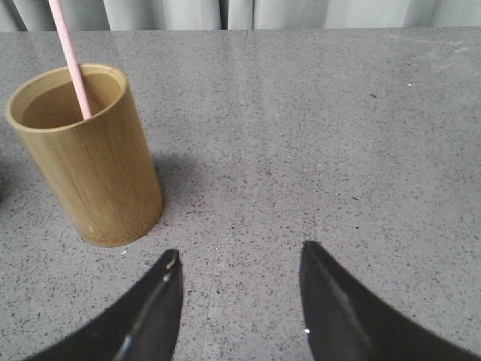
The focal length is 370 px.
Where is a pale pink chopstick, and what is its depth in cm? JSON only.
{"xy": [69, 58], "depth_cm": 27.0}
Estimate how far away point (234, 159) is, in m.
0.39
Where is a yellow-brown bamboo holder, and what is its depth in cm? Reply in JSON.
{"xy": [94, 162], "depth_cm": 24.8}
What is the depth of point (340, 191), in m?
0.35
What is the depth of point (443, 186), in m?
0.35
